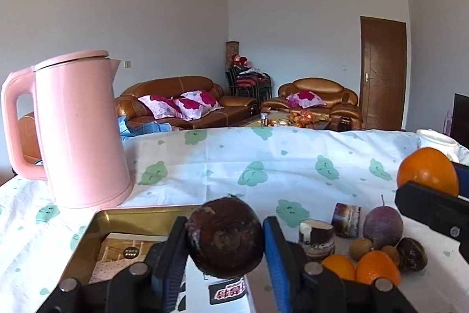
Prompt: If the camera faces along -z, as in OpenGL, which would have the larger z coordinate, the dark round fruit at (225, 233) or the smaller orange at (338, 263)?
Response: The dark round fruit.

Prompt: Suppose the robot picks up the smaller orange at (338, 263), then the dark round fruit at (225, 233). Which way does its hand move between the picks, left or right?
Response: Left.

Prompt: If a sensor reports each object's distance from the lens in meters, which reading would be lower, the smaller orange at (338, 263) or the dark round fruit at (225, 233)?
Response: The dark round fruit.

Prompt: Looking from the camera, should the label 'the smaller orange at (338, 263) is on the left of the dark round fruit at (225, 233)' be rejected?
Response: Yes.

